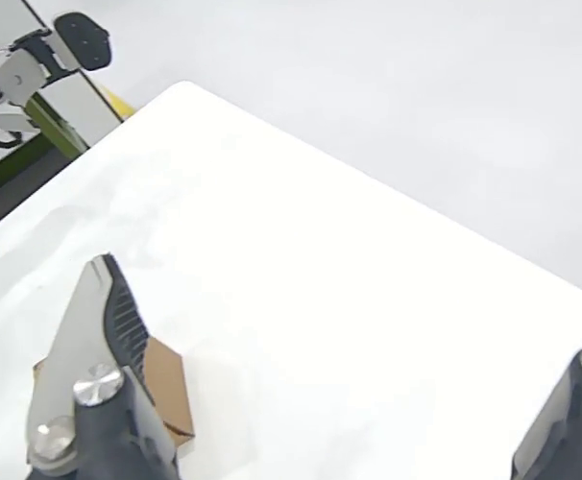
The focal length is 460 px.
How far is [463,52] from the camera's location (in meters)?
1.548

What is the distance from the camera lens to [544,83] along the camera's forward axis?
1.291 m

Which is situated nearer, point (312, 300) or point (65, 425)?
point (65, 425)

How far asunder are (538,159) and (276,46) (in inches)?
55.61

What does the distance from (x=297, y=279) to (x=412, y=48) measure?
1552 millimetres

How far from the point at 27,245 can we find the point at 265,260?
0.384m

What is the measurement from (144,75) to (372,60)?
49.32 inches

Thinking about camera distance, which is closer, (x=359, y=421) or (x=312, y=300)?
(x=359, y=421)

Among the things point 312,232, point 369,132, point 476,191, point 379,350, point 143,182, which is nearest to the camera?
point 379,350

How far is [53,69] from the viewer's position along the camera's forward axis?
477mm

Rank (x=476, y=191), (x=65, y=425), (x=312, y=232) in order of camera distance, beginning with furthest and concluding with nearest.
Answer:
1. (x=476, y=191)
2. (x=312, y=232)
3. (x=65, y=425)

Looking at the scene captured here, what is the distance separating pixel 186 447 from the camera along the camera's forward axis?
387 mm

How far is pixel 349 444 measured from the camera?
32.4 centimetres

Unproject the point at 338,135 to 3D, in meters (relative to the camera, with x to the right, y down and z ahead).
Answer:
(0.157, -0.368, 1.550)

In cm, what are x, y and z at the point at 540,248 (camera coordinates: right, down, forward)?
(57.0, 1.4, 98.0)

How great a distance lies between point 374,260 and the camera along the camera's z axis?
1.333ft

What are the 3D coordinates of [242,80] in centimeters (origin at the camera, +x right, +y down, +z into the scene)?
(-21.5, -71.6, 204.0)

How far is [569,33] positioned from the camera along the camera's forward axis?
4.522 feet

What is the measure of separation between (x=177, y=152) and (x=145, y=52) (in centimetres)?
226.5

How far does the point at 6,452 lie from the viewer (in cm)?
47.3

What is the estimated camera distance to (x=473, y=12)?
66.36 inches

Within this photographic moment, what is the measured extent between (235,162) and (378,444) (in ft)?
1.265

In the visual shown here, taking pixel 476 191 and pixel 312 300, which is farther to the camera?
pixel 476 191
